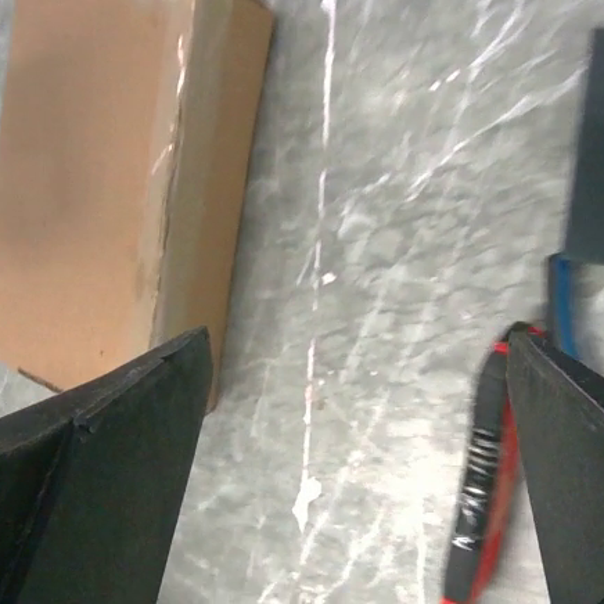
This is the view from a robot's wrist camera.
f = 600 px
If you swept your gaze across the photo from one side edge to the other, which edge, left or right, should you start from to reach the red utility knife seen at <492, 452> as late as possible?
Left.
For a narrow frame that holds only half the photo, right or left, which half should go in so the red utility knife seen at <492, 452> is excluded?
Left.
